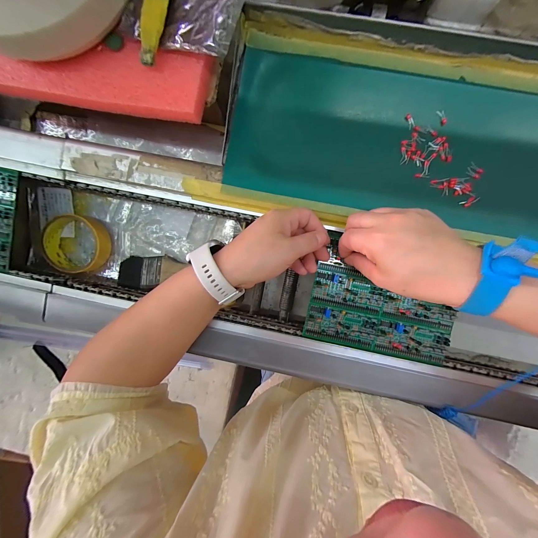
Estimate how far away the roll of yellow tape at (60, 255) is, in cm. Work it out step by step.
Edge pixels: (41, 244), (112, 244)
Actual span ≈ 10.9 cm
Apparent span = 112 - 41 = 71 px
Focal length ≈ 240 px
Depth = focal length * actual span / apparent span = 240 * 10.9 / 71 = 36.8 cm
